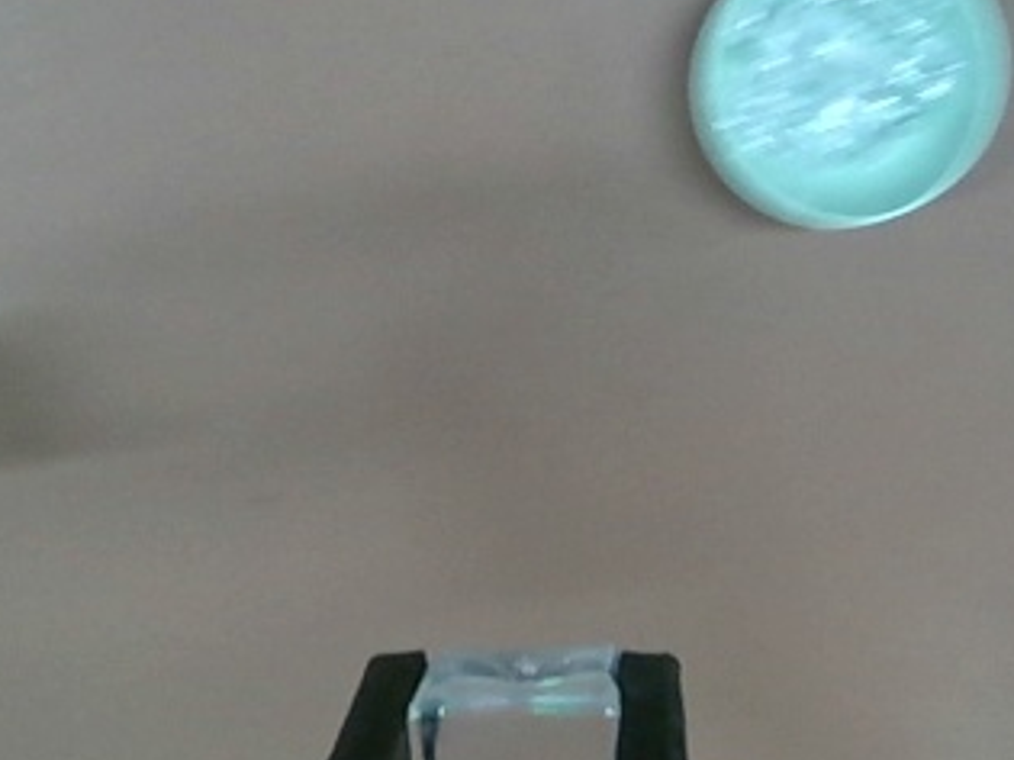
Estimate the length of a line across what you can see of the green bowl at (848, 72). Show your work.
Physical size: about 14.4 cm
Edge pixels: (696, 128), (1001, 26)
Size in pixels = sqrt((1001 - 696)^2 + (128 - 26)^2) = 322 px
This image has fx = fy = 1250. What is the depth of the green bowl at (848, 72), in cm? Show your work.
Depth = focal length * physical size / size in pixels = 1250 * 14.4 / 322 = 55.9 cm
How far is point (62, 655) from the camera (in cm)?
68.9
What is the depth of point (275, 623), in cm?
68.2
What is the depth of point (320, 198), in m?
0.628
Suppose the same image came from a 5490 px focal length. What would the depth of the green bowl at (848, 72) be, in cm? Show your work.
Depth = focal length * physical size / size in pixels = 5490 * 14.4 / 322 = 245.5 cm
